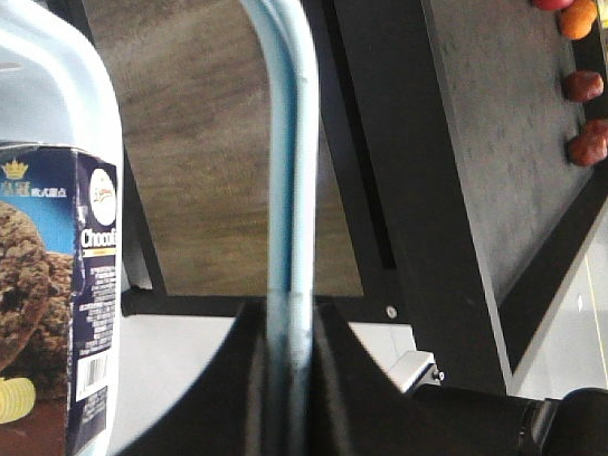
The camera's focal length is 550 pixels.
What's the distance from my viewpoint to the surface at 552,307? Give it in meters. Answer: About 0.85 meters
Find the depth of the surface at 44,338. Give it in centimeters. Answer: About 23 centimeters
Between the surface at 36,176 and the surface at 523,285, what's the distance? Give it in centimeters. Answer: About 86 centimeters
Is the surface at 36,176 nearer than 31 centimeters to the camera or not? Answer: Yes
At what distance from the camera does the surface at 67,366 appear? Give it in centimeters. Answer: About 23 centimeters
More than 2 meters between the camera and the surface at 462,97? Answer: No
